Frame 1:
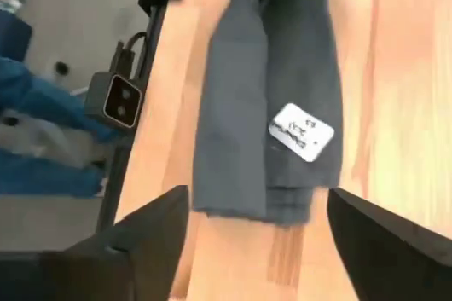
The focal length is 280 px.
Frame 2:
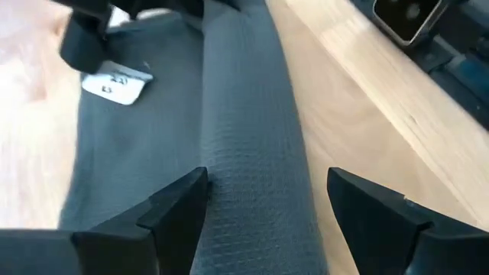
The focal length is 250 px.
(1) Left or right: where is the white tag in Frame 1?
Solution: Right
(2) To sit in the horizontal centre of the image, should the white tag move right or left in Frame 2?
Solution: Right
